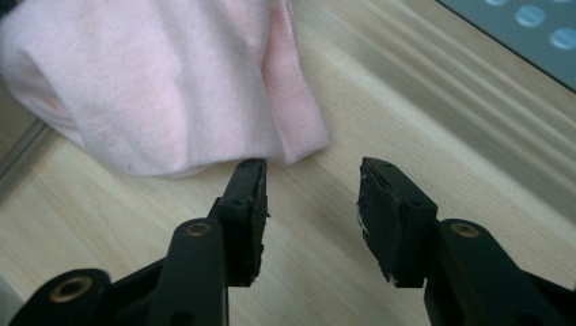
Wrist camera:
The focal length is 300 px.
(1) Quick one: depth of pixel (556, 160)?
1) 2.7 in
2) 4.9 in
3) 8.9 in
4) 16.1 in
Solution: 2
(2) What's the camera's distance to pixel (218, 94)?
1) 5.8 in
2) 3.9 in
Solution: 2
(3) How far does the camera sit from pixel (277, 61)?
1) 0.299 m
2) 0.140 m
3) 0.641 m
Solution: 2
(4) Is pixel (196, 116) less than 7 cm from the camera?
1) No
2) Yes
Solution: 1
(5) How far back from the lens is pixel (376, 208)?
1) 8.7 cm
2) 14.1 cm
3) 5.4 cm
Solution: 1
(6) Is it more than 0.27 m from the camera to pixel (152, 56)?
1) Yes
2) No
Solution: 2
